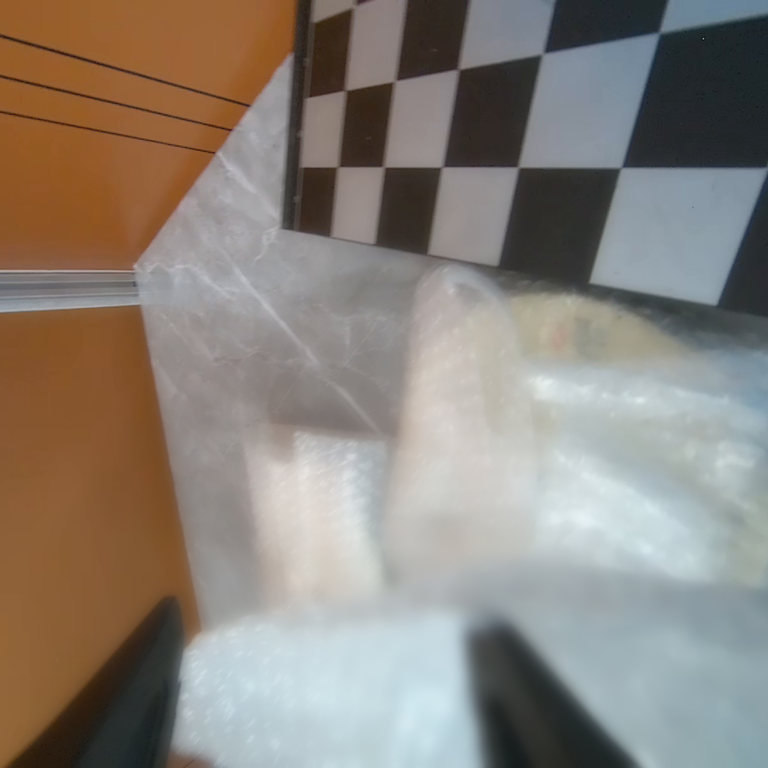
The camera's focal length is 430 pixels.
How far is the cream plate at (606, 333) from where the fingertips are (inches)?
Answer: The distance from the fingertips to the cream plate at (606, 333) is 5.5 in.
